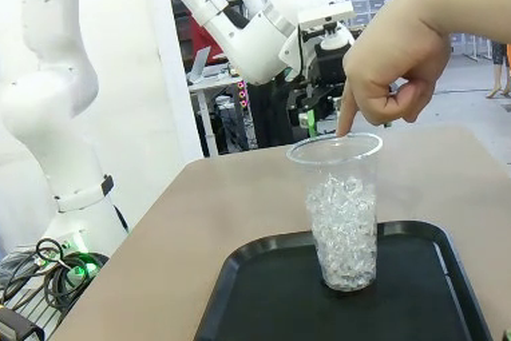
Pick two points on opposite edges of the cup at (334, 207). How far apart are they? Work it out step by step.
Real size ≈ 15.0 cm
Opposite edges: (334, 135), (334, 289)
Apparent size = 289 − 135 = 154 px
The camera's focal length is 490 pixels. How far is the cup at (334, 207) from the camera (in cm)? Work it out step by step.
Depth = focal length × real size ÷ apparent size = 490 × 15.0 ÷ 154 = 47.7 cm
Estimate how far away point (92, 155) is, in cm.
83.8
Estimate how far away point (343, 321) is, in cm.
43.1
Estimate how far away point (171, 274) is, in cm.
57.0
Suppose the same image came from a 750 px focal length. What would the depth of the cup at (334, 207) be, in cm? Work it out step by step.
Depth = focal length × real size ÷ apparent size = 750 × 15.0 ÷ 154 = 73.1 cm
